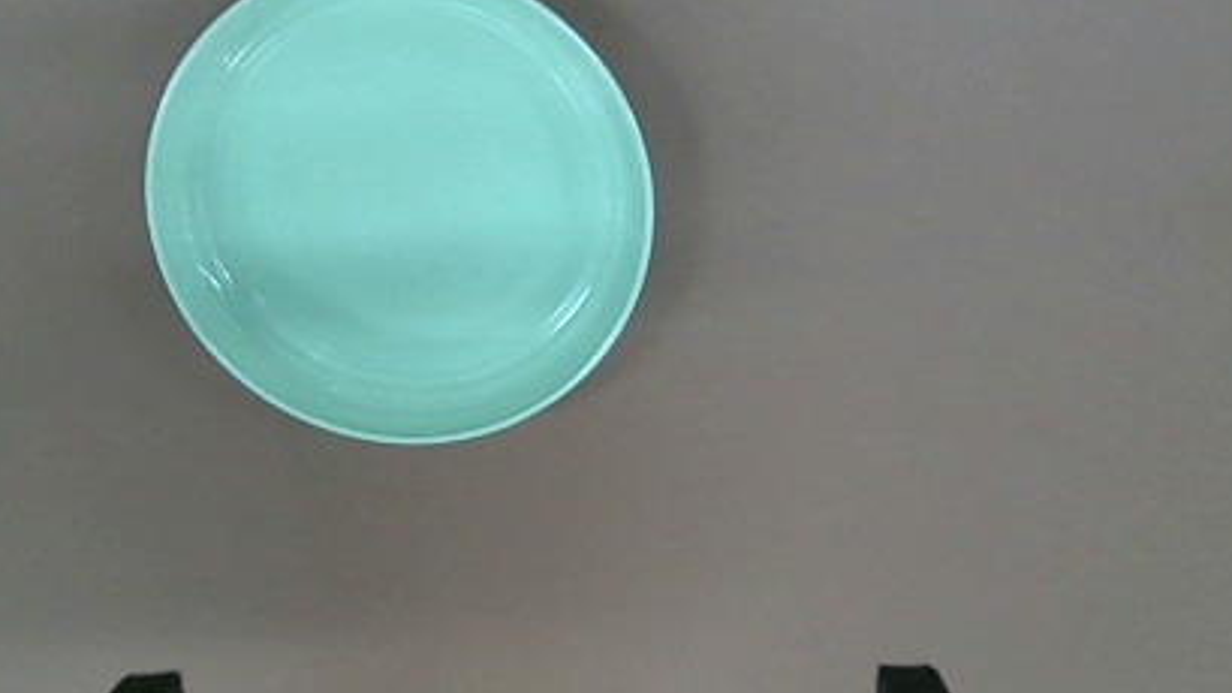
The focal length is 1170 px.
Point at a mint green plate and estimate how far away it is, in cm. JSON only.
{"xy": [405, 200], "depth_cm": 47.6}
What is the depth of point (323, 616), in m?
0.544
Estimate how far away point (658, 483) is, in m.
0.519
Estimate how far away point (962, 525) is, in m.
0.523
